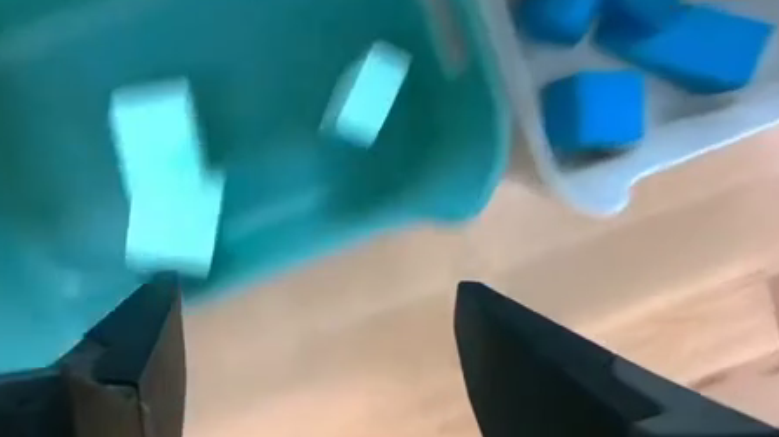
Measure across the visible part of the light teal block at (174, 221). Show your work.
Physical size ≈ 3.0 cm
Edge pixels: (129, 217), (218, 225)
Size in pixels = √((218 - 129)² + (225 - 217)²) = 89 px
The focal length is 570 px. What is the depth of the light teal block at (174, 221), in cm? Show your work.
Distance = focal length · physical size / size in pixels = 570 · 3.0 / 89 = 19.2 cm
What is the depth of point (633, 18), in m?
0.248
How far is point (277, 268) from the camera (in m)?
0.209
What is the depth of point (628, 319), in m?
0.283
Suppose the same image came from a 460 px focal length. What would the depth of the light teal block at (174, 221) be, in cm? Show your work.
Distance = focal length · physical size / size in pixels = 460 · 3.0 / 89 = 15.5 cm
